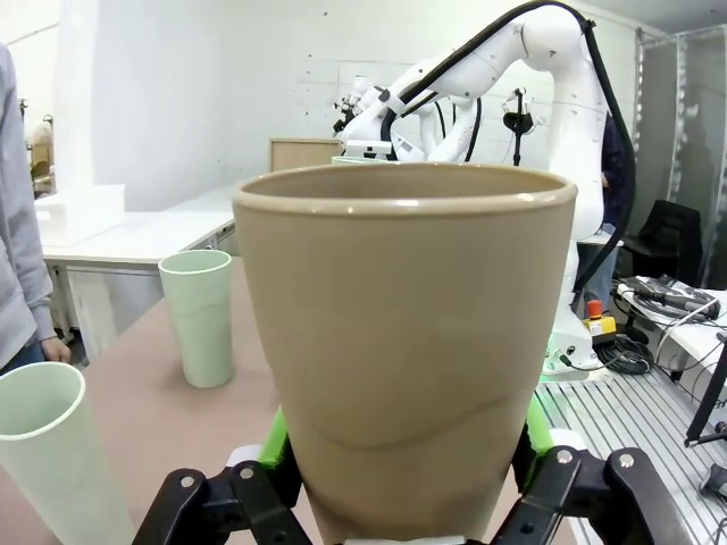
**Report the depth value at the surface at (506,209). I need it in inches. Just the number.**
2.3

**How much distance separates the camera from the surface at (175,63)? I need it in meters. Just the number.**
2.138

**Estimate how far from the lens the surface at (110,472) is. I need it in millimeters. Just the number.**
237

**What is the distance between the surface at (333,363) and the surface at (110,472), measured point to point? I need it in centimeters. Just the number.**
27.5

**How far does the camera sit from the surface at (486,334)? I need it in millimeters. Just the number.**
68

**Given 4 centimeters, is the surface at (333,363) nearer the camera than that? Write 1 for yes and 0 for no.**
0

